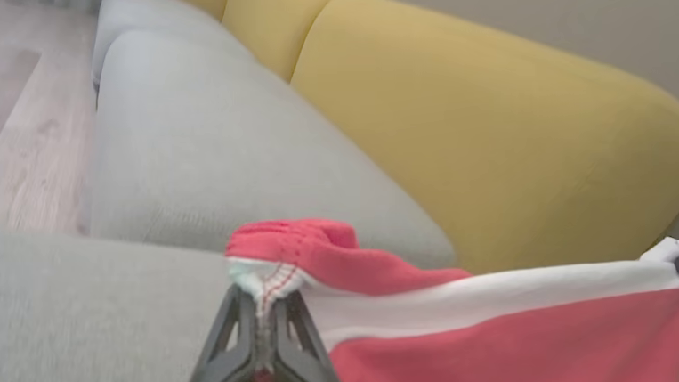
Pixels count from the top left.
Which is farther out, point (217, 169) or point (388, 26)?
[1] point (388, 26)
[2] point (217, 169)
1
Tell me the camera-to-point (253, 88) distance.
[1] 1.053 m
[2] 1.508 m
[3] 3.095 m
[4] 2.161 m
1
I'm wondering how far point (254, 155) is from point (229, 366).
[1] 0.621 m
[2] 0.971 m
1
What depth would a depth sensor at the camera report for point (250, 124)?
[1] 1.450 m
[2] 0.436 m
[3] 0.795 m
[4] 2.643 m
3
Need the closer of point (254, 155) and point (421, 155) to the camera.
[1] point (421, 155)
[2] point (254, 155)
2
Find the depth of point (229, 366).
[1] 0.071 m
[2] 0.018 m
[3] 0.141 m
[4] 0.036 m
1
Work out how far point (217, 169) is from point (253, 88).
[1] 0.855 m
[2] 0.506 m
2
